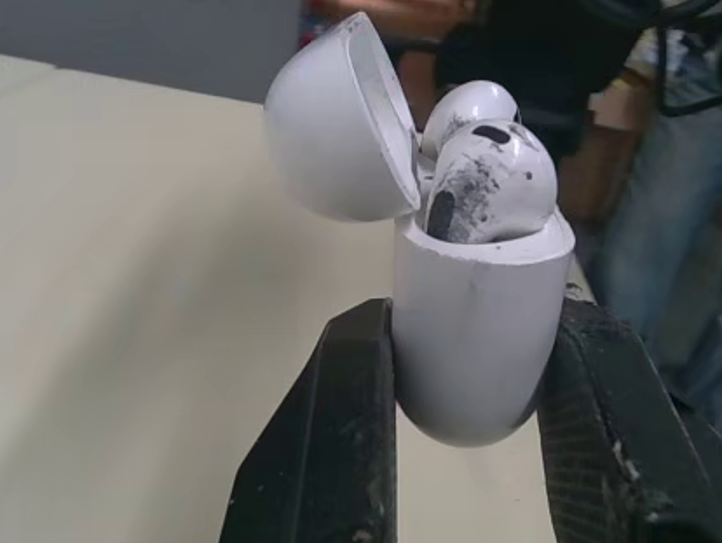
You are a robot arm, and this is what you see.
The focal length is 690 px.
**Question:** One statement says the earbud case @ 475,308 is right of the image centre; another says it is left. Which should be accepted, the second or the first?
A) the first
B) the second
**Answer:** A)

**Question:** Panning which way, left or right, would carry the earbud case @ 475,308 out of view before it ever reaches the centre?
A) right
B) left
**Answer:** B)

